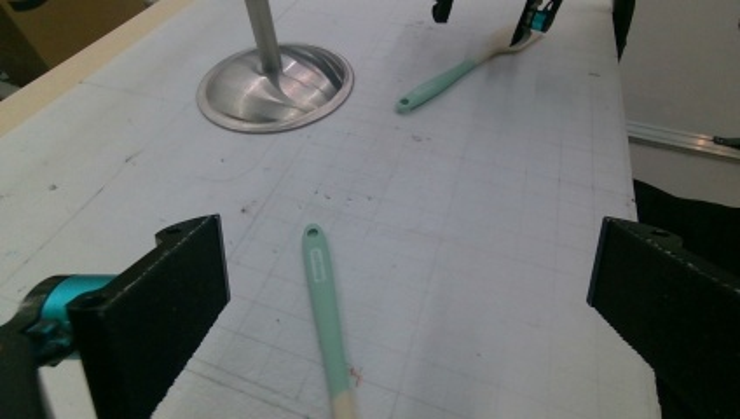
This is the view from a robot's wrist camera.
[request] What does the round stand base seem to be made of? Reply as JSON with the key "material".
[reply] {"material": "metal"}
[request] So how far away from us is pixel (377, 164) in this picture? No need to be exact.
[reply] 293 millimeters or so.
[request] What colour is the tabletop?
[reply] The tabletop is white.
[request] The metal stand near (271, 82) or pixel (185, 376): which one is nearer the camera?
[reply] Going with pixel (185, 376).
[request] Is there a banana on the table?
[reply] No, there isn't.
